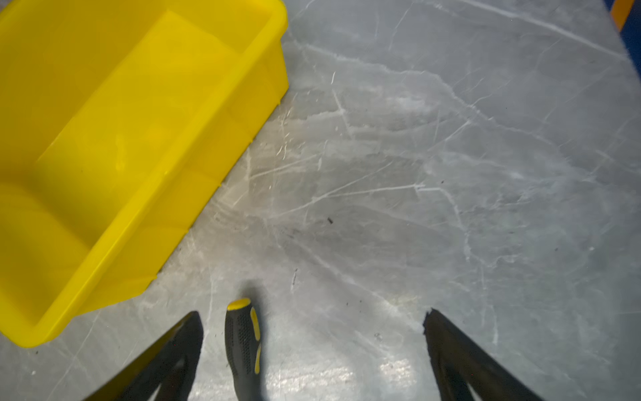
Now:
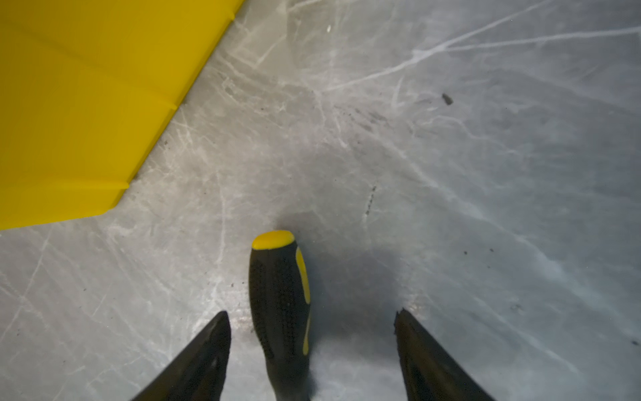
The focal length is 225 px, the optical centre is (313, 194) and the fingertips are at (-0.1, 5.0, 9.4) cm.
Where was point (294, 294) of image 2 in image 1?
[248, 334]
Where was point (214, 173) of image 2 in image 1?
[207, 266]
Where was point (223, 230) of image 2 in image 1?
[211, 300]
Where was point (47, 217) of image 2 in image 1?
[105, 303]
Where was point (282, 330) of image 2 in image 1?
[242, 356]
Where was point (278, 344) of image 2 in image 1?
[240, 365]
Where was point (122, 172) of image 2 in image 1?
[154, 270]
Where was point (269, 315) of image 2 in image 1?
[235, 349]
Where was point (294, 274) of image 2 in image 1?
[249, 322]
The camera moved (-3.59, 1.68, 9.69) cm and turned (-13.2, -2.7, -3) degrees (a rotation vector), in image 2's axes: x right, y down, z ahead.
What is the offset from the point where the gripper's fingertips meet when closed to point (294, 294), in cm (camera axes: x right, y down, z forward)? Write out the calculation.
Match in image 1: (248, 334)
Lens distortion: small
Without the rotation = (248, 334) rotated by (13.2, 2.7, 3) degrees = (260, 266)
Shift in x = 260 - 294 = -34 px
Pixels from centre = 260 - 313 = -53 px
Depth = (focal length * move right - pixels from centre * move ahead) / shift = (225 * (-3.59) - (-53) * 9.69) / (-34) = (-807.75 - (-513.57)) / (-34) = -294.18 / (-34) = 8.7 cm
Right of the camera: about -0.7 cm
Down from the camera: about 3.6 cm
From the fingertips = (right, down, depth) - fingertips = (-0.7, 3.6, 8.7) - (-0.1, 5.0, 9.4) = (-0.6, -1.4, -0.7) cm
Between the fingers? maybe
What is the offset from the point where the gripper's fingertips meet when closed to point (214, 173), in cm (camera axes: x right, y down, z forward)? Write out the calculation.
Match in image 1: (207, 266)
Lens distortion: small, but non-square pixels can throw off triangulation
Depth by eye: about 11.2 cm
Right of the camera = (x - centre x) * depth / focal length = (214 - 313) * 11.2 / 225 = -4.9 cm
Down from the camera = (y - centre y) * depth / focal length = (173 - 194) * 11.2 / 225 = -1.0 cm
From the fingertips = (right, down, depth) - fingertips = (-4.9, -1.0, 11.2) - (-0.1, 5.0, 9.4) = (-4.8, -6.0, 1.8) cm
Between the fingers? no
